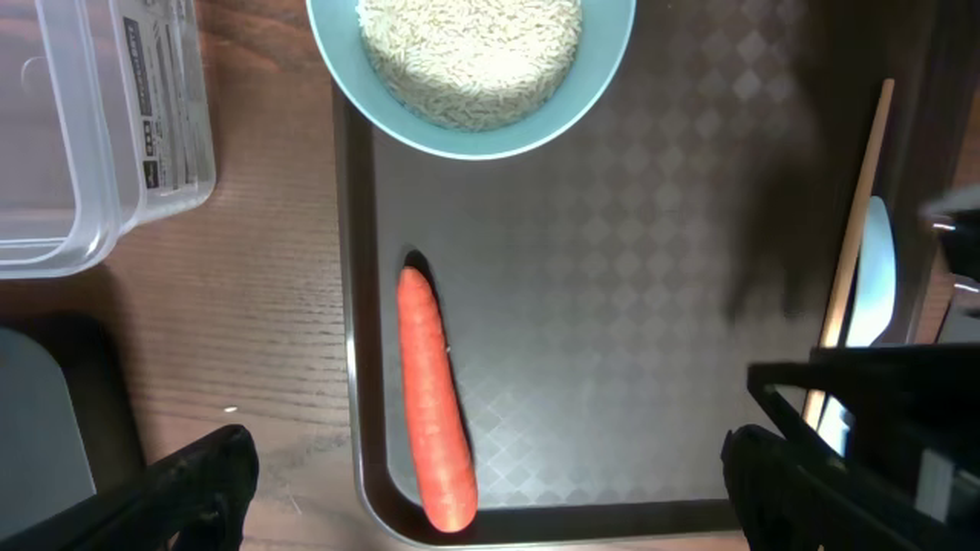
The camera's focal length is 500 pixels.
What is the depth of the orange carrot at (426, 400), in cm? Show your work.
Real size ~ 2.5 cm
Edge pixels: (404, 405), (454, 395)
Size in pixels = sqrt((454 - 404)**2 + (405 - 395)**2) = 51 px
Depth = focal length * real size / size in pixels = 500 * 2.5 / 51 = 24.5 cm
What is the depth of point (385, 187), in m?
0.238
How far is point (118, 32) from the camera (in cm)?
15.4
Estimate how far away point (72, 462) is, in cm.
21.8
